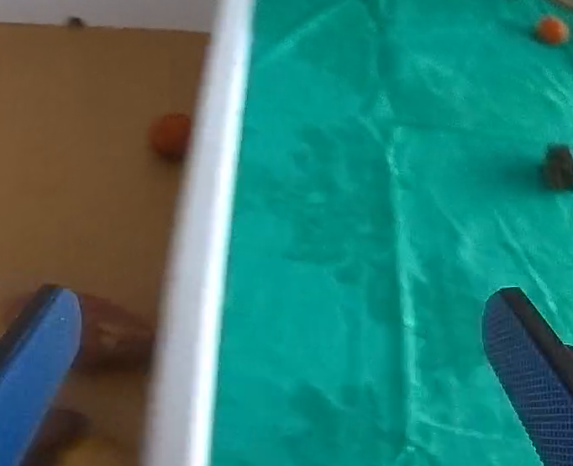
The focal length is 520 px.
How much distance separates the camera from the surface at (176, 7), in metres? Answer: Maybe 0.394 metres.
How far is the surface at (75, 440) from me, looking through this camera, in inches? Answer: Estimated at 9.1 inches.
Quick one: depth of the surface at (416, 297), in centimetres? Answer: It's roughly 30.6 centimetres from the lens.
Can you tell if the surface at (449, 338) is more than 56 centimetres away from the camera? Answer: no
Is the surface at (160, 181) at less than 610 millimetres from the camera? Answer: yes
